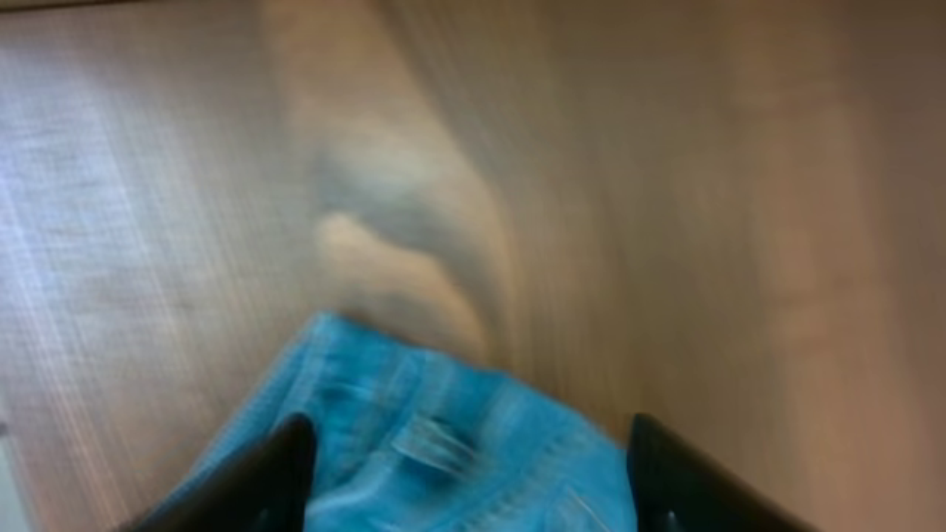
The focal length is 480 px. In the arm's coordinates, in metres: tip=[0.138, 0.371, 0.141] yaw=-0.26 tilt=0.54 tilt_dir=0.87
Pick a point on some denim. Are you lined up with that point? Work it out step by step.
Denim: at (454, 452)
Where the gripper would land: (396, 340)
Error right in the image ≈ 0.027 m
Error up in the image ≈ -0.053 m
Image right, in the arm's axes = (cos(yaw), sin(yaw)) = (cos(-0.26), sin(-0.26)) = (0.966, -0.257)
Image up, in the arm's axes = (-sin(yaw), cos(yaw)) = (0.257, 0.966)
Move = error right * image right + error up * image up = 0.027 * (0.966, -0.257) + (-0.053) * (0.257, 0.966) = (0.012, -0.058) m
New position = tip + move = (0.138, 0.371) + (0.012, -0.058) = (0.150, 0.313) m
Distance to move = sqrt(0.012^2 + (-0.058)^2) = 0.059 m
Lined up (within 0.02 m)? 0.059 >= 0.02, so no
